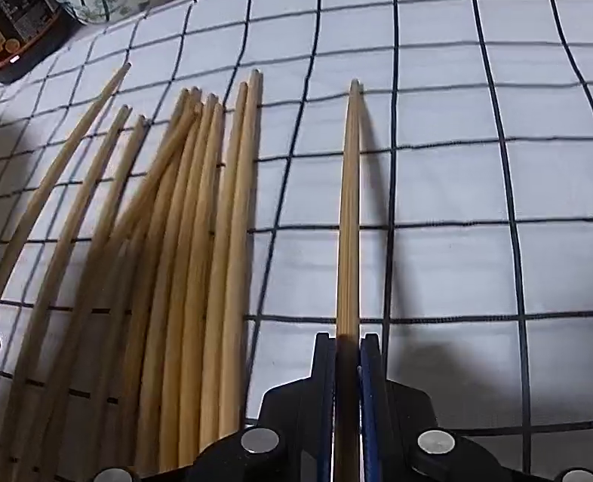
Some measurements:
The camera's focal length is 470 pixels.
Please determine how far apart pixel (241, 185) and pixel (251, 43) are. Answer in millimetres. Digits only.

117

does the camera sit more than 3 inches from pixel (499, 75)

yes

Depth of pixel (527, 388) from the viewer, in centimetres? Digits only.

12.9

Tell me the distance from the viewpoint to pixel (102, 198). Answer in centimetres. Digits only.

23.9

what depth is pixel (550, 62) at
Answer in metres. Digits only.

0.199

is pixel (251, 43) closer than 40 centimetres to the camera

yes

